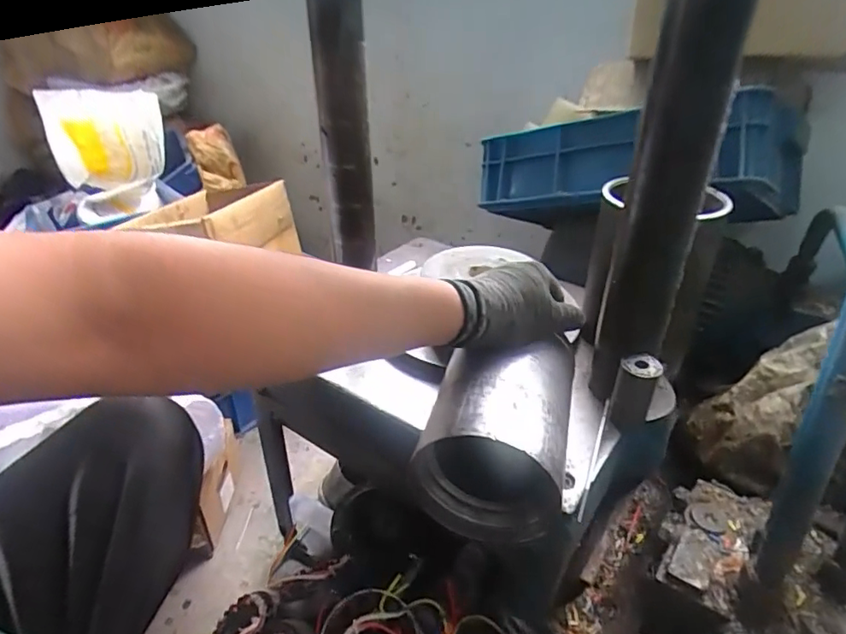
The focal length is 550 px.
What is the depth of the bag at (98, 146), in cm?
111.7
